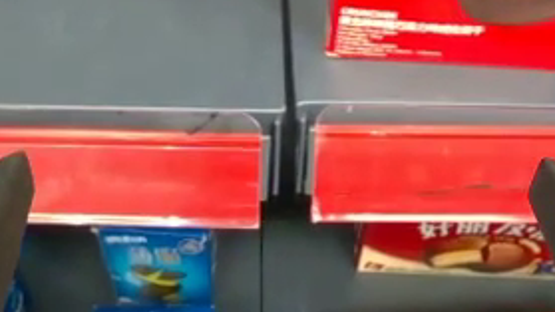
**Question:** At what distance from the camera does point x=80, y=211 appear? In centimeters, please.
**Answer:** 25.7

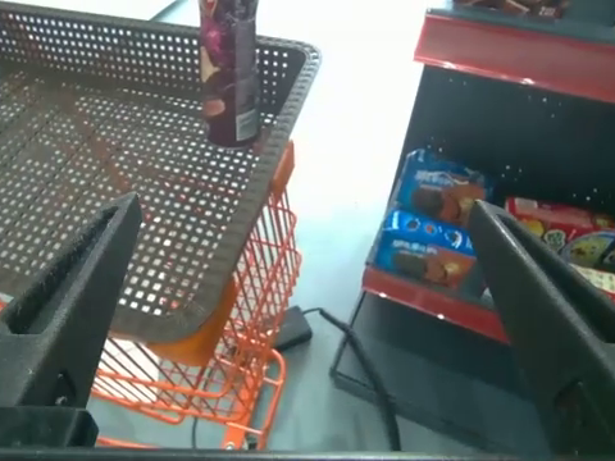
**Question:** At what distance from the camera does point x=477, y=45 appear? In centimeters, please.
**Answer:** 39.6

